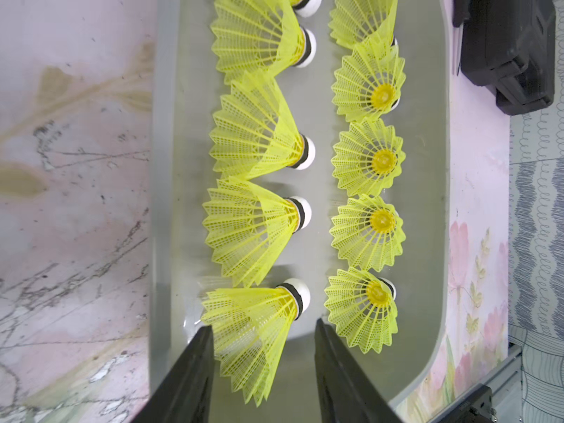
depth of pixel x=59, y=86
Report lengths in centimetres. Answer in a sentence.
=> It's about 11.9 cm away.
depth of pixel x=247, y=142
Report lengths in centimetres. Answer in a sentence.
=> It's about 14.4 cm away.
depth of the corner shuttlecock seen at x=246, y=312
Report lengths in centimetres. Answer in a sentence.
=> It's about 14.4 cm away.
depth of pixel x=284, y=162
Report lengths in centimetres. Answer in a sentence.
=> It's about 15.9 cm away.
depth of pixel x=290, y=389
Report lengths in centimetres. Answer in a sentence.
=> It's about 18.3 cm away.
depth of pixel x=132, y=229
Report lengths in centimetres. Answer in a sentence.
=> It's about 14.0 cm away.
